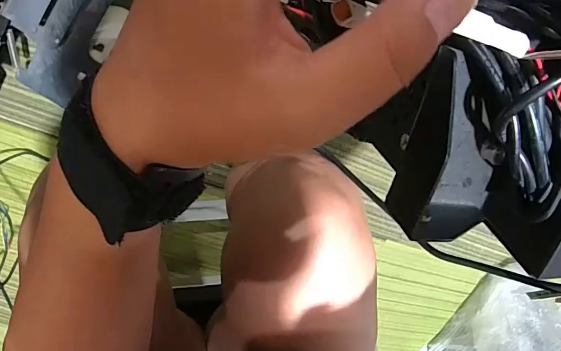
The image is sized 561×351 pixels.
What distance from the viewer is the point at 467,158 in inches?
6.32

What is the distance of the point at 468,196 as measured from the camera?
6.70 inches

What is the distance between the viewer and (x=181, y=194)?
0.141 metres

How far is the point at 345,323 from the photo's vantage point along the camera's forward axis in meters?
0.302

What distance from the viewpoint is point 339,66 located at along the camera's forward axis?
0.096m

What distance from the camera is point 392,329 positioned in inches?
42.79

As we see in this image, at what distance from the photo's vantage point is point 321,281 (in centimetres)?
28.3
